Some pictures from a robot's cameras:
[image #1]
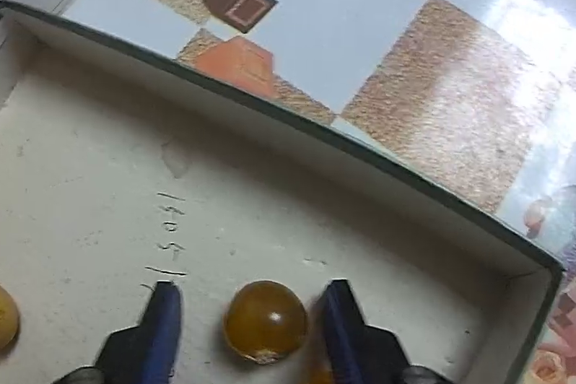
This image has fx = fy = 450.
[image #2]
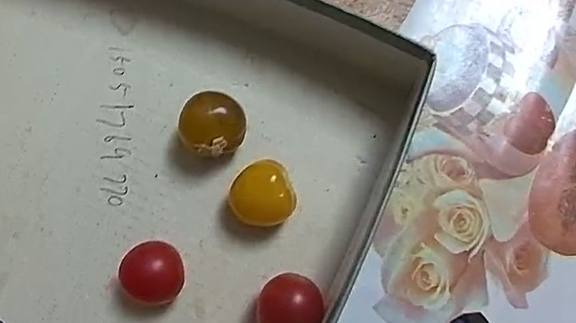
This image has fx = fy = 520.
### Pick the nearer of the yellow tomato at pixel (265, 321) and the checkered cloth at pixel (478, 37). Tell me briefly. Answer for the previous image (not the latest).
The yellow tomato is nearer.

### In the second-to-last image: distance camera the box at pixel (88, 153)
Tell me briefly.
I'd estimate 152 millimeters.

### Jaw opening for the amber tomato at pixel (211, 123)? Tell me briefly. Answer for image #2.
I'd say 23 millimeters.

